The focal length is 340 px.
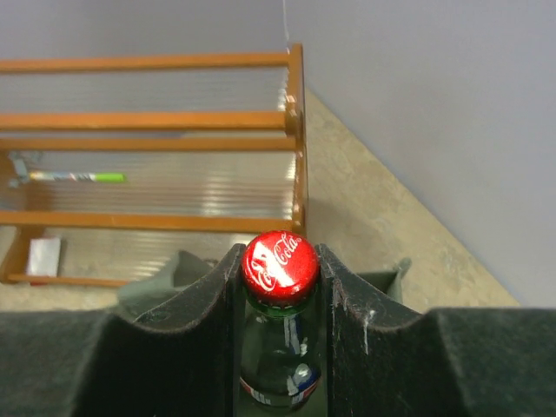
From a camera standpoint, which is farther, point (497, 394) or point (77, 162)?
point (77, 162)

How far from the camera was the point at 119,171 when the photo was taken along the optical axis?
47.4cm

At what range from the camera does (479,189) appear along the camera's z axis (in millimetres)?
463

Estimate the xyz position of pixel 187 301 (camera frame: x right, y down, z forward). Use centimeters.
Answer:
(-2.4, 2.2, 8.6)

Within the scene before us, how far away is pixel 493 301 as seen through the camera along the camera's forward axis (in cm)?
49.9

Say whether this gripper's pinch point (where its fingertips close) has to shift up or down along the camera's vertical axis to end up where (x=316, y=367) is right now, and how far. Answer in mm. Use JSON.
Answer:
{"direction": "down", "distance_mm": 46}

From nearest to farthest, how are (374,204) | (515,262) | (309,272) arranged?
(309,272), (515,262), (374,204)

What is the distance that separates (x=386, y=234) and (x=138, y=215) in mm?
380

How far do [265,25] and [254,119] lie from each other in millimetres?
466

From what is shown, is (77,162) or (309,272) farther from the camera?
(77,162)

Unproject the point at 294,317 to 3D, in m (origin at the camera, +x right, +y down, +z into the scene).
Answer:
(0.004, 0.036, 0.116)

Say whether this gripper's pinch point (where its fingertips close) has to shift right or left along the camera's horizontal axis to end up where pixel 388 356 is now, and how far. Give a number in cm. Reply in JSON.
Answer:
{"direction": "right", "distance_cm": 1.6}

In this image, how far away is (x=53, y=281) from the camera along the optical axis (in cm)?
55.0

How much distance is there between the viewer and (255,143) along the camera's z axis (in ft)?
1.561

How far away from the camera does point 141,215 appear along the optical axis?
43.1cm

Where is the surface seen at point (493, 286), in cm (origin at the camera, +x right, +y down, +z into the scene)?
(31.7, 11.0, 50.9)

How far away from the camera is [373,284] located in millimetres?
239

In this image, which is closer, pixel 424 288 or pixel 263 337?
pixel 263 337

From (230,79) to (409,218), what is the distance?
377 mm

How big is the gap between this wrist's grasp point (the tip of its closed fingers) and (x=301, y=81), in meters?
0.233

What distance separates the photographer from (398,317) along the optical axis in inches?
2.83

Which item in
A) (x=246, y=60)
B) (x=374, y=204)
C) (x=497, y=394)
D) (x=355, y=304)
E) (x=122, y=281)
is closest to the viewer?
(x=497, y=394)

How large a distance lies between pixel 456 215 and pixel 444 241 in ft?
0.156

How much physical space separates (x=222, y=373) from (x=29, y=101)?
431 millimetres

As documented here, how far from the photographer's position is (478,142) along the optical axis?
42.7cm

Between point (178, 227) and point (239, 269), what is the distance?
0.326 metres

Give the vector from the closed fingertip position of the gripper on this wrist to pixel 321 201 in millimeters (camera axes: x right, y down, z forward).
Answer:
(67, -37, 457)
